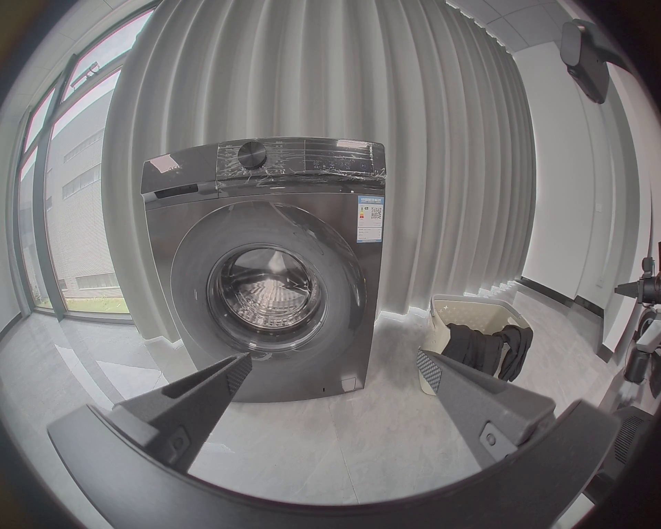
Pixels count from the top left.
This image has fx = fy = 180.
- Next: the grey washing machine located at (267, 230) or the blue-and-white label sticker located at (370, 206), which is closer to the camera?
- The grey washing machine.
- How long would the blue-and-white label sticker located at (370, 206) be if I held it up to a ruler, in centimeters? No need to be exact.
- 11 cm.
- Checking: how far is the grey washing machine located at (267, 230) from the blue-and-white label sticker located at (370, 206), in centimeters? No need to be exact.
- 23 cm.
